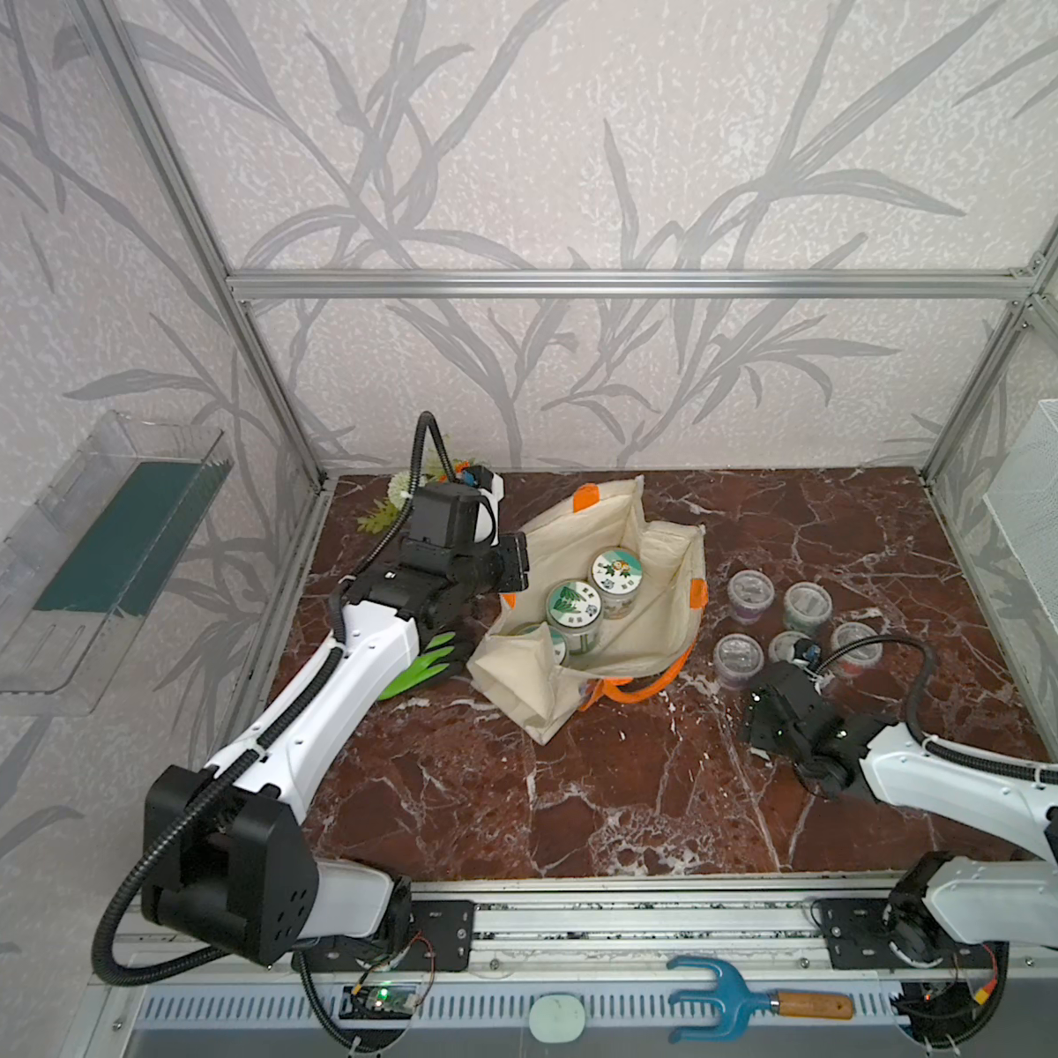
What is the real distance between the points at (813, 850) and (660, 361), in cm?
76.0
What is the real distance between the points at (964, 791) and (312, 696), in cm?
51.9
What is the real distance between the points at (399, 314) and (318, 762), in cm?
75.6
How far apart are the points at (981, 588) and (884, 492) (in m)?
0.232
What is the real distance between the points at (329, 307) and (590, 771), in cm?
79.7
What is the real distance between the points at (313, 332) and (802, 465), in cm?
90.3
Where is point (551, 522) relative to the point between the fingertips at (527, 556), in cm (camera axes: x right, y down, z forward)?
2.9, -4.5, 2.1
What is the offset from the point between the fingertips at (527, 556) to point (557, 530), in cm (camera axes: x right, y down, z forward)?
3.7, -3.4, 3.3
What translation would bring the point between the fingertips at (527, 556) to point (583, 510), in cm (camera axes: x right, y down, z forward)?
7.1, -6.0, 2.9
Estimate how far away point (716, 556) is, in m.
1.122
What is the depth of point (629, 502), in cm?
89.8
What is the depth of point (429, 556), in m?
0.624
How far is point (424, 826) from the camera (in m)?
0.834
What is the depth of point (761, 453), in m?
1.253
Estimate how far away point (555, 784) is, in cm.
86.8
